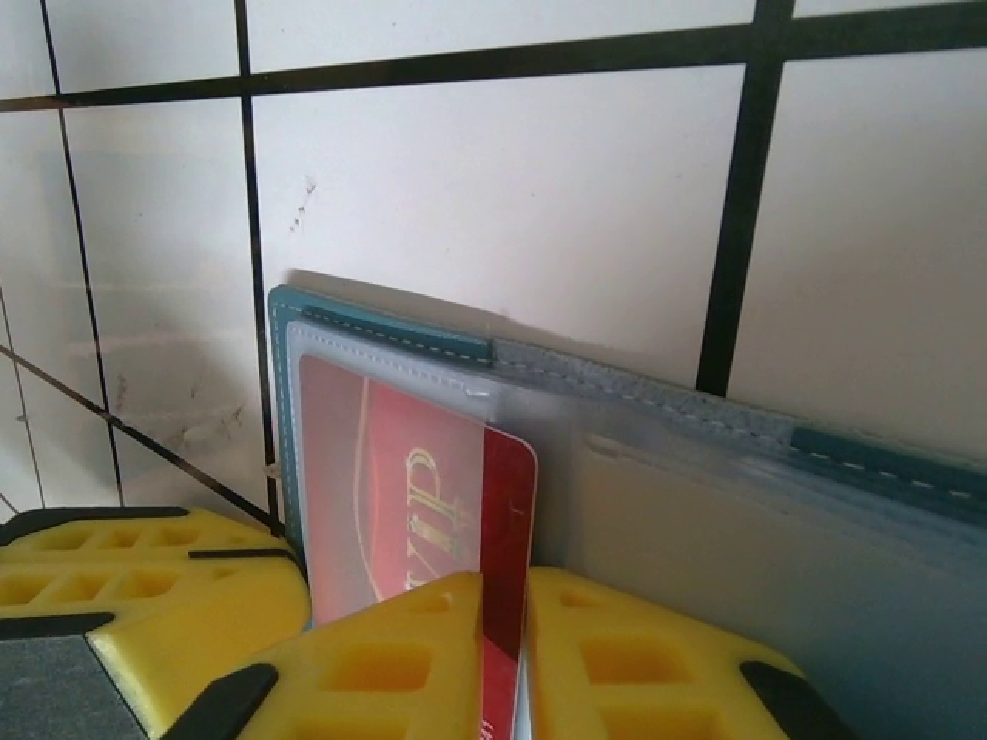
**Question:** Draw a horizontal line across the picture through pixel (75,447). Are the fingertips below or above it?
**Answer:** below

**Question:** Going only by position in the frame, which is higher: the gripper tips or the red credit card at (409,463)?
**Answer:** the red credit card at (409,463)

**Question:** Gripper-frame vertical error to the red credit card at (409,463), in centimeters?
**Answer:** up 1.6 cm

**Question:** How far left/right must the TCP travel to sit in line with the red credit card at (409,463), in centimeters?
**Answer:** left 1.6 cm

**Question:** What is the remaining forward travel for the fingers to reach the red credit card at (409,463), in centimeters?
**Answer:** 1.4 cm

